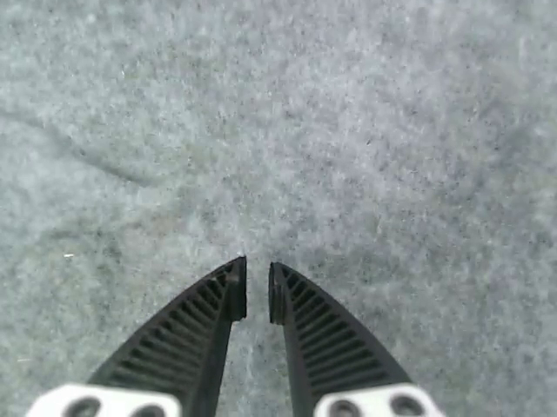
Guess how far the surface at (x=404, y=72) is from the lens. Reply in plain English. In this image, the depth of the surface at (x=404, y=72) is roughly 6.7 in.
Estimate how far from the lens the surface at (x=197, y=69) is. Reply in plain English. From the viewpoint of this photo, the surface at (x=197, y=69) is 6.4 in away.
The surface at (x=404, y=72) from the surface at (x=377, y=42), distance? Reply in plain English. Measured in 3D, the distance from the surface at (x=404, y=72) to the surface at (x=377, y=42) is 0.7 in.
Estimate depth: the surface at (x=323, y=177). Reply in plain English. The distance between the camera and the surface at (x=323, y=177) comes out to 6.3 in.
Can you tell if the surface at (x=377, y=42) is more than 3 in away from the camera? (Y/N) Y.
